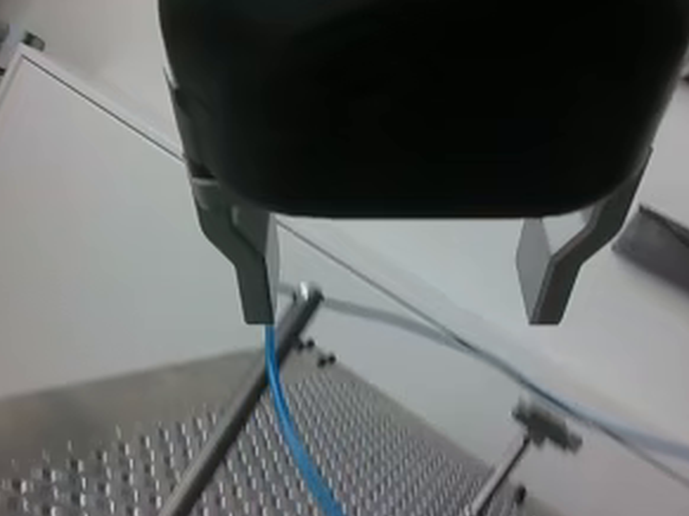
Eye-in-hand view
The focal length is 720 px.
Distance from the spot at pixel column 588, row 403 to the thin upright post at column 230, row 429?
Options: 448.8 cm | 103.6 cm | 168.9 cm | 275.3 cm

103.6 cm

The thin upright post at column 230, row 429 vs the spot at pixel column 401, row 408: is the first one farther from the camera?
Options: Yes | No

No

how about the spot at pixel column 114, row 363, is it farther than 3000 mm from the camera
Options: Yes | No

No

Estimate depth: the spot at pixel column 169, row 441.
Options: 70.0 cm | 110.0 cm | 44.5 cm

44.5 cm

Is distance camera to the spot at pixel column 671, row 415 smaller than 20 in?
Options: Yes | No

No

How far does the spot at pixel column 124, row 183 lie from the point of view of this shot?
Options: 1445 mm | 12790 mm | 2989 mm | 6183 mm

1445 mm

